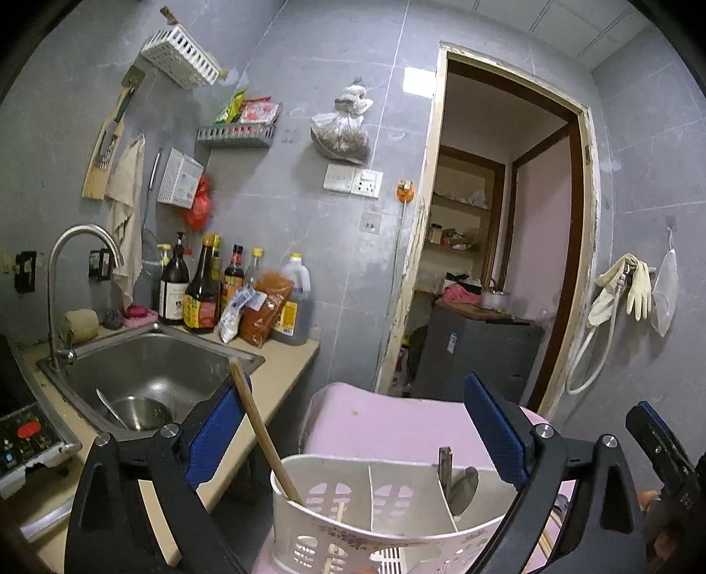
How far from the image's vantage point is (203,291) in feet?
2.067

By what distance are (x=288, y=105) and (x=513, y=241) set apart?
5.656 ft

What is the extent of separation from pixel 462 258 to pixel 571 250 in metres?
1.229

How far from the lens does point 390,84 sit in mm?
719

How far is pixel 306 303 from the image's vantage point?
75.2cm

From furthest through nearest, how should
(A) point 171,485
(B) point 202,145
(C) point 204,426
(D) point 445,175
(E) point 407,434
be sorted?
(D) point 445,175, (B) point 202,145, (E) point 407,434, (C) point 204,426, (A) point 171,485

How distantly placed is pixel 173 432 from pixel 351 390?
48.3 cm

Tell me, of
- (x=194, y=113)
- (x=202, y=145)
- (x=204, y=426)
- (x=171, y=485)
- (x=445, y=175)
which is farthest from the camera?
(x=445, y=175)

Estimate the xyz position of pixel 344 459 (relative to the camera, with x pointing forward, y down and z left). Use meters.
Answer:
(0.178, 0.121, 0.007)

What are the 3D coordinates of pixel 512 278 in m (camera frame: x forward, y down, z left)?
(1.681, -0.137, -1.109)

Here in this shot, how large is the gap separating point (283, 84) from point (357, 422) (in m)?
1.064

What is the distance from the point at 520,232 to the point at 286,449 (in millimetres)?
1912

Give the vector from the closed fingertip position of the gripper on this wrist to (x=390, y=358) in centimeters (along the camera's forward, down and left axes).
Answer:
(70.5, 15.7, -11.4)

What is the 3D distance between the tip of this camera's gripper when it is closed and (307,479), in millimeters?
113

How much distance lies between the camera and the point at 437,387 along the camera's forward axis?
1.302m

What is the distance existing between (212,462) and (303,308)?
2.252 ft

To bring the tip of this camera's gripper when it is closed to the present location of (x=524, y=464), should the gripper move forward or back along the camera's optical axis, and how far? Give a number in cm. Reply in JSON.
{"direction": "back", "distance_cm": 7.4}

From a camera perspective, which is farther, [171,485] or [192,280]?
[192,280]

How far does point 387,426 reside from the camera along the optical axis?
0.421 m

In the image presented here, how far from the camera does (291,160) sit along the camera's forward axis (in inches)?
30.33

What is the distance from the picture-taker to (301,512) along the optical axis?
11.9 centimetres

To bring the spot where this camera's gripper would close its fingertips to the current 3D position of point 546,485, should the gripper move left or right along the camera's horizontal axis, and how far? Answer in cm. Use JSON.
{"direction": "right", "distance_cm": 4.8}

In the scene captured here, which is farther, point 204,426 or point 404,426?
point 404,426

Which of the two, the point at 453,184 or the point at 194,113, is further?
the point at 453,184

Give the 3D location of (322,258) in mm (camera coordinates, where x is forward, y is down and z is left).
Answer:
(802, -116, 97)

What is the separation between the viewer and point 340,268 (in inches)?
31.62

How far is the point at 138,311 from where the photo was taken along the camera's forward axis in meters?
0.565
